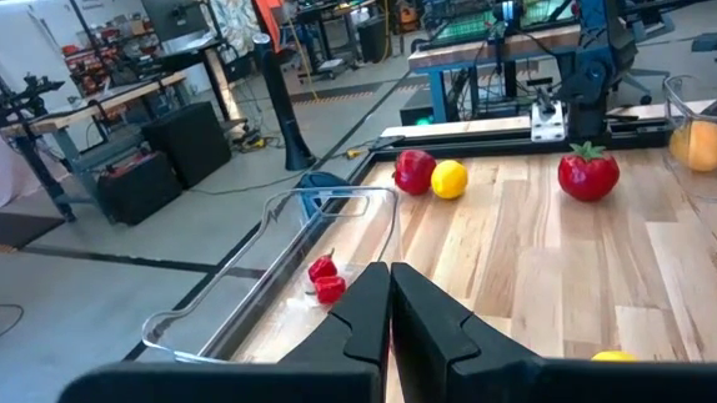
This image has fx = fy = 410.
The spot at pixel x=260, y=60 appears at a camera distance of 307.1 centimeters.
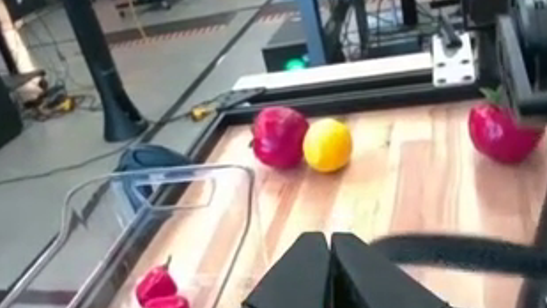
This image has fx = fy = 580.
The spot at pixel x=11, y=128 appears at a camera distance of 357.5 centimeters.
